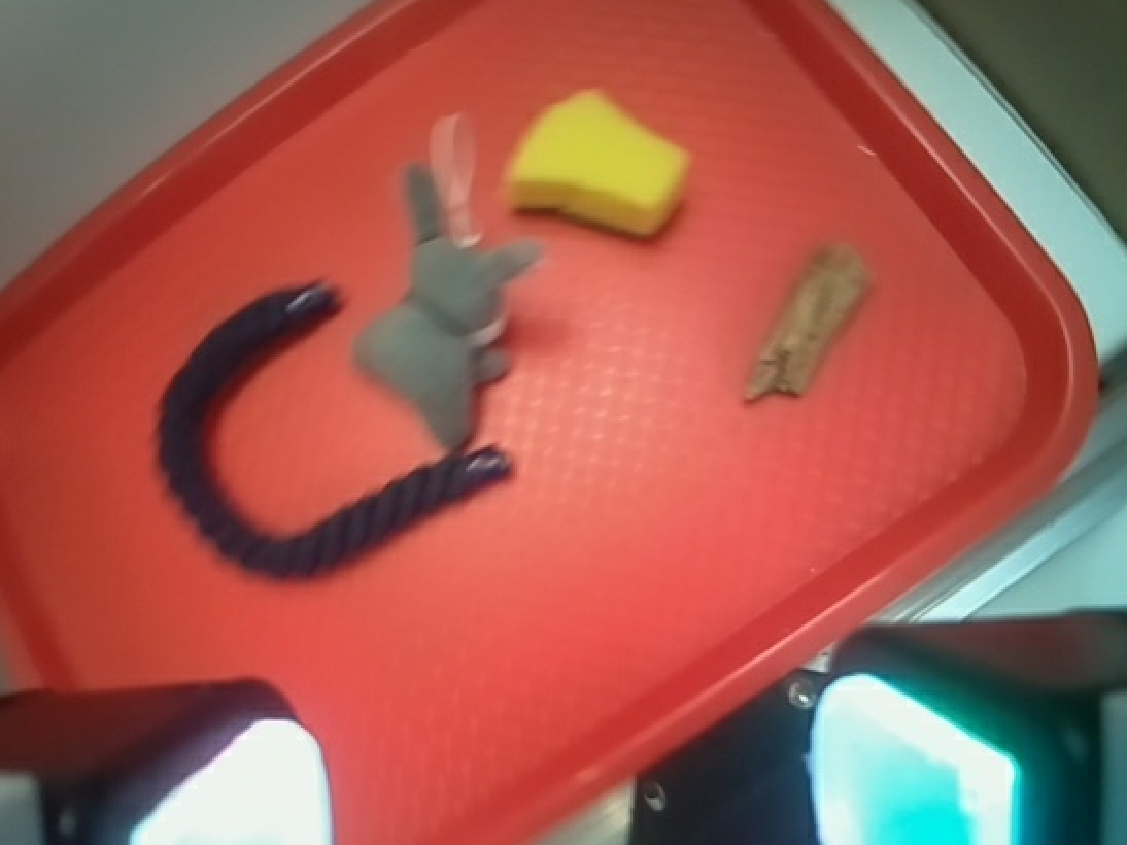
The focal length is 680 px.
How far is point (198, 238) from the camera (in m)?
0.28
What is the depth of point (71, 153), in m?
0.27
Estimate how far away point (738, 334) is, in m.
0.25
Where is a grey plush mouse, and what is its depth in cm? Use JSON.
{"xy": [433, 351], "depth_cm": 22.9}
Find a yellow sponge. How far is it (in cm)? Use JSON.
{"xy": [590, 161], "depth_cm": 23.4}
